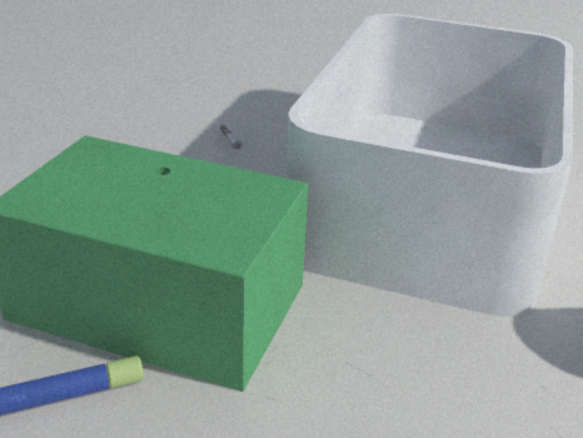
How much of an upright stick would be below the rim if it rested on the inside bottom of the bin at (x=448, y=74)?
7.6 cm

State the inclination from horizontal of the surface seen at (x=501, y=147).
0 deg

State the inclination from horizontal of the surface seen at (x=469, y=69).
90 deg

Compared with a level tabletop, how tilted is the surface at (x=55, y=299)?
90 deg

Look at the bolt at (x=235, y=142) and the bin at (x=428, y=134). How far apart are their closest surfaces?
6.2 cm

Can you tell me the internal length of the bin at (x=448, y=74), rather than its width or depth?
19.1 cm

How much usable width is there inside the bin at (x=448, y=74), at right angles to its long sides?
12.6 cm

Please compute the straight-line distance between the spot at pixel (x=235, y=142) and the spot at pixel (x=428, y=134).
13.6 cm

